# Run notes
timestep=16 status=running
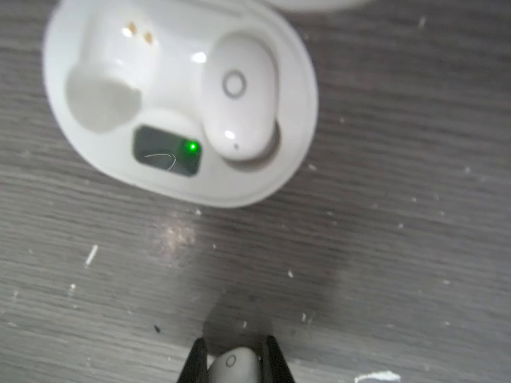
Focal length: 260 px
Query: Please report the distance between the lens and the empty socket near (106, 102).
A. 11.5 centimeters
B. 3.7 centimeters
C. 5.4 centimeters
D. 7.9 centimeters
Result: C
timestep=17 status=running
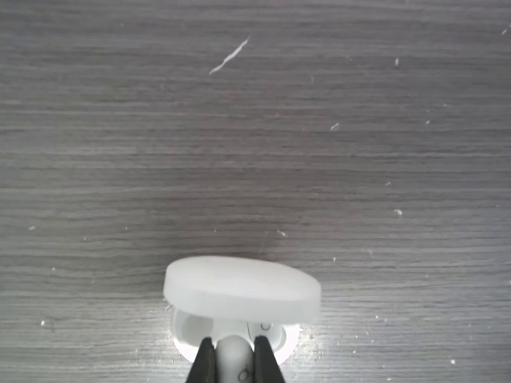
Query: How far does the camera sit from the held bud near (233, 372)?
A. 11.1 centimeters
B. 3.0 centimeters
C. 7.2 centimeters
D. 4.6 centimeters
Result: C
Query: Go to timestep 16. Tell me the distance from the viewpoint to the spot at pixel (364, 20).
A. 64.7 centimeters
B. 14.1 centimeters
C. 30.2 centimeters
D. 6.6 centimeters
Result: D
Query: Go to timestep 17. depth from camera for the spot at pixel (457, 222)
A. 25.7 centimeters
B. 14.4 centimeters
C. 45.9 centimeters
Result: B
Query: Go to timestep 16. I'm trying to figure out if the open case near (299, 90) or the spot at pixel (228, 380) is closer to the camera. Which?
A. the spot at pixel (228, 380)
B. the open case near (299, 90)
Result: B
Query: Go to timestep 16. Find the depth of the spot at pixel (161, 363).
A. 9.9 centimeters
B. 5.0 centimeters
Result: A
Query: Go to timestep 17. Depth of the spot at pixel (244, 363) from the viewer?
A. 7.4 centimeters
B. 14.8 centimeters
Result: A
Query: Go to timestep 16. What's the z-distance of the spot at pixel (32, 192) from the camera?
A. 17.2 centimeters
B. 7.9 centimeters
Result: B
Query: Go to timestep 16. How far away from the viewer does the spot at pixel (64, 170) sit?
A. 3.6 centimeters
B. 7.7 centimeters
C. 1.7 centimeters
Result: B
